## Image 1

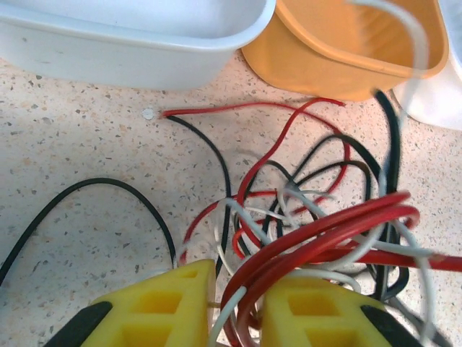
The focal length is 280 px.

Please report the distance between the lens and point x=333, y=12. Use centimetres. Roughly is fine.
27 centimetres
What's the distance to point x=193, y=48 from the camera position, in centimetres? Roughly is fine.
13 centimetres
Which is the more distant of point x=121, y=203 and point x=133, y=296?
point x=121, y=203
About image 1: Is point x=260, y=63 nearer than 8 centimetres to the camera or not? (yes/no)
no
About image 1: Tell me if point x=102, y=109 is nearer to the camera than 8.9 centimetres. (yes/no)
no
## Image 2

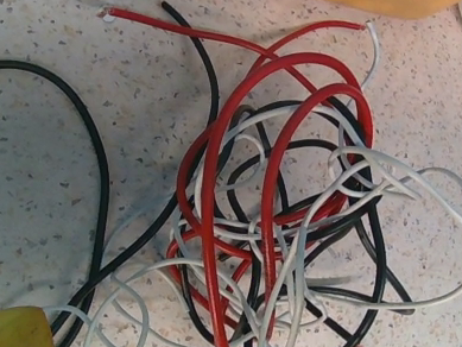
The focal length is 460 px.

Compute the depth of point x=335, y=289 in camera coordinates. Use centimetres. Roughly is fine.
22 centimetres
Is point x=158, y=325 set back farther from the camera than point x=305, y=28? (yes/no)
no
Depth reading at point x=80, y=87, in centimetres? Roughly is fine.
19 centimetres
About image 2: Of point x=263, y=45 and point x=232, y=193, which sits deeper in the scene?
point x=263, y=45
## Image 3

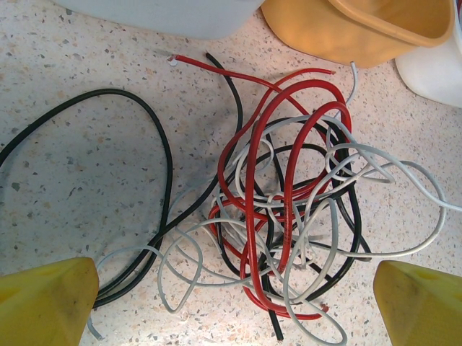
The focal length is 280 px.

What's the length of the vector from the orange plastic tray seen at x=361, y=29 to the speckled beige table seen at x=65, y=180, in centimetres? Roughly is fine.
21 centimetres
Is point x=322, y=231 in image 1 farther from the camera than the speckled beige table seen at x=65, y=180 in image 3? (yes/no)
no
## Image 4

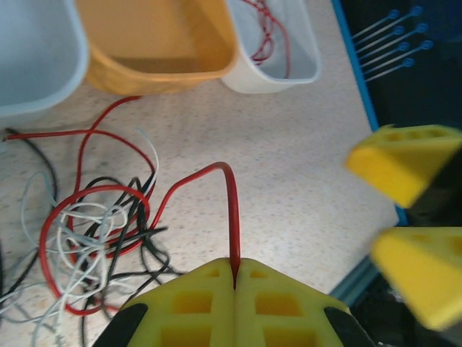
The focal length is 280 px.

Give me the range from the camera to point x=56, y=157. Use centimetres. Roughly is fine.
23 centimetres
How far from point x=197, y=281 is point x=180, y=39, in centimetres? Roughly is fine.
32 centimetres
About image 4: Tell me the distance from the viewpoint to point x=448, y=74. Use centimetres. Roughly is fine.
56 centimetres
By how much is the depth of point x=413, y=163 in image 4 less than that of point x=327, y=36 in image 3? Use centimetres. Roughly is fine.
4 centimetres
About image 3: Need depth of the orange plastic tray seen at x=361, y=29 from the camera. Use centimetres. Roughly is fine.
19 centimetres
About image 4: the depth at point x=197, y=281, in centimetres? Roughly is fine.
7 centimetres
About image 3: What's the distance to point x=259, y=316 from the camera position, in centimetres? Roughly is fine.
18 centimetres
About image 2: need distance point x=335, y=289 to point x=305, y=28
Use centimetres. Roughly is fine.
14 centimetres
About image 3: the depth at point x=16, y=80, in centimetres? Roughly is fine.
15 centimetres
